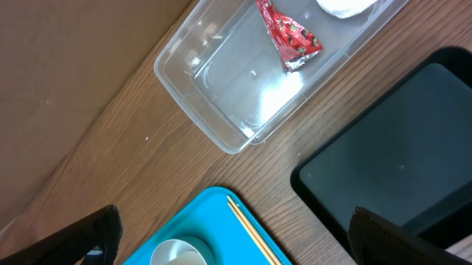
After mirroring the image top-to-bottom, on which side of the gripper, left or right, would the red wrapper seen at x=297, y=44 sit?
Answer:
Right.
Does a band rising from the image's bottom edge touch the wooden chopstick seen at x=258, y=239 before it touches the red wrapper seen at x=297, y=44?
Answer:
Yes.
